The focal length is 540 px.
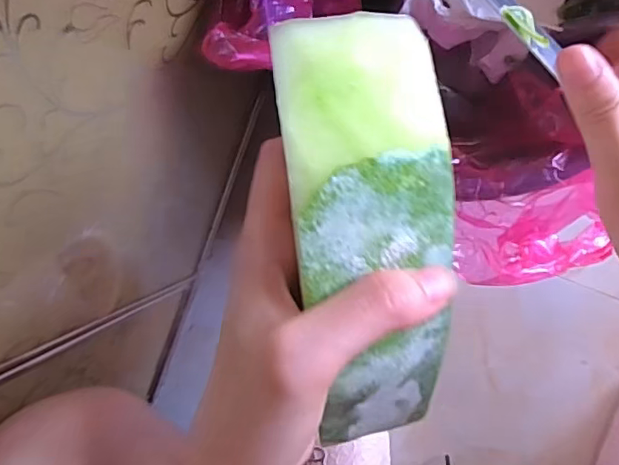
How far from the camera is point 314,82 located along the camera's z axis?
17.0 cm

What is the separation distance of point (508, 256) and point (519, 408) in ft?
1.047

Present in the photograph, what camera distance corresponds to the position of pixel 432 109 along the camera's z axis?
18.0cm

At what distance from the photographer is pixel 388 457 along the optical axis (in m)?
0.570

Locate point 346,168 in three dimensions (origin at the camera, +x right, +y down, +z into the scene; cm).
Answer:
(1.2, -2.0, 16.7)

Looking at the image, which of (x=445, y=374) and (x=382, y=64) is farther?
(x=445, y=374)

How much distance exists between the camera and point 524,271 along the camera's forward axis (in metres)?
0.308

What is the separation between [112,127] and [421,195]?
18.8cm

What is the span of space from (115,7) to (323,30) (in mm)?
130

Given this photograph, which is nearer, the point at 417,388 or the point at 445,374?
the point at 417,388

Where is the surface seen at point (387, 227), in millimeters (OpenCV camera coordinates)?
(26, -2, 174)

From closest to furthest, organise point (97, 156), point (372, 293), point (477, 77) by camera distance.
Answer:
point (372, 293) → point (97, 156) → point (477, 77)

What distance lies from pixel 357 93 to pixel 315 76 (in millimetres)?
15

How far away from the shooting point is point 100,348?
39.7 cm

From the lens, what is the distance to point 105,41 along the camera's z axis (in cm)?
26.0

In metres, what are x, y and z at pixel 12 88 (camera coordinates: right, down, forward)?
(-0.119, -0.059, 0.222)

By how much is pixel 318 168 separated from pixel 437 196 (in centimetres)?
4.3

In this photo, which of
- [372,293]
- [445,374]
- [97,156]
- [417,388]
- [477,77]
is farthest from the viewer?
[445,374]

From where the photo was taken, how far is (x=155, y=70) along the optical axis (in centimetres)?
30.7

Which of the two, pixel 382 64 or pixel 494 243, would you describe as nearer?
pixel 382 64

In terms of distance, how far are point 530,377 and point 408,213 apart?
1.476 feet

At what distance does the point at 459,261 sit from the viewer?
0.307 m

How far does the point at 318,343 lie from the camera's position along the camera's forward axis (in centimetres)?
16.2
